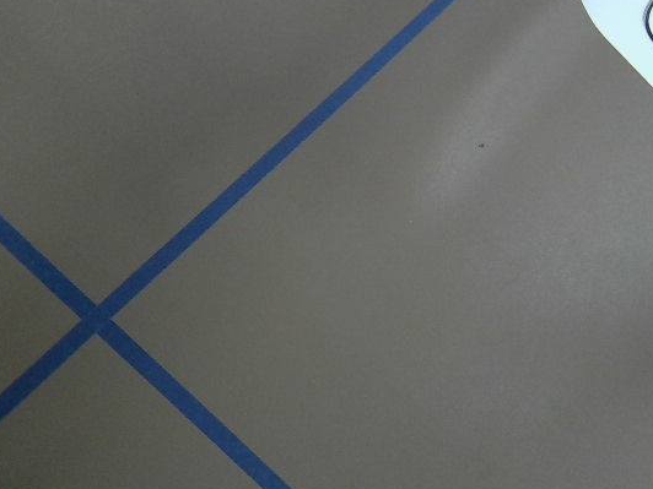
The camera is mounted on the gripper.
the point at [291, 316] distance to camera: 0.329 m
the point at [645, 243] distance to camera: 0.402 m
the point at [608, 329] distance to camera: 0.380 m
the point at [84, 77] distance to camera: 0.328 m
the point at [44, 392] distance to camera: 0.291 m
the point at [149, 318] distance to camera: 0.310 m
